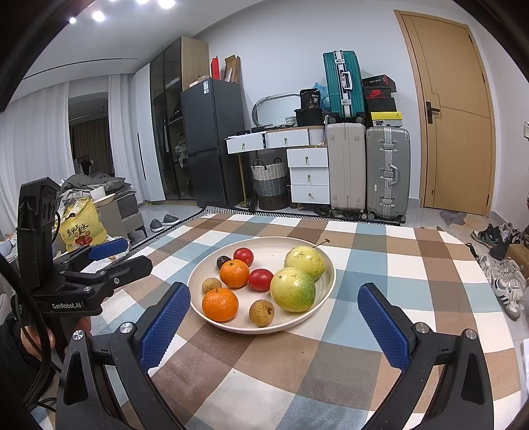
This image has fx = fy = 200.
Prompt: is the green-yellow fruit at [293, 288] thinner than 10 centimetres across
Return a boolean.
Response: true

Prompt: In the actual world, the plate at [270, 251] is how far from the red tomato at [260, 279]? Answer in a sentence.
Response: It's about 10.1 centimetres.

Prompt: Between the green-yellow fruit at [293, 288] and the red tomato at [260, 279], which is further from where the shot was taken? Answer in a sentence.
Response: I think the red tomato.

